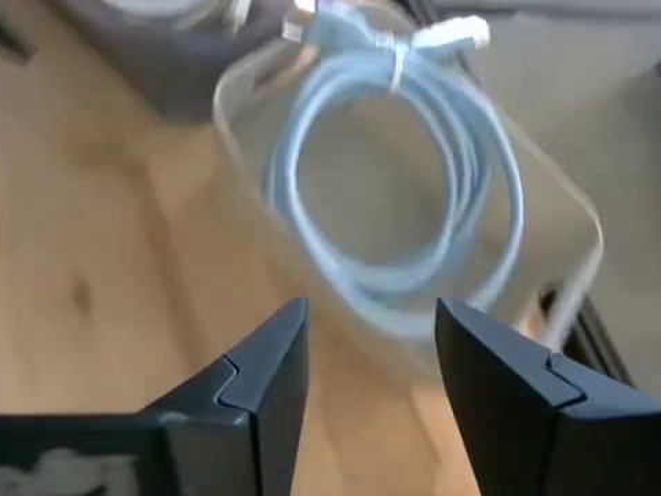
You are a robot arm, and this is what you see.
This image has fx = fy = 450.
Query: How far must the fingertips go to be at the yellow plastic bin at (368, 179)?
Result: 204 mm
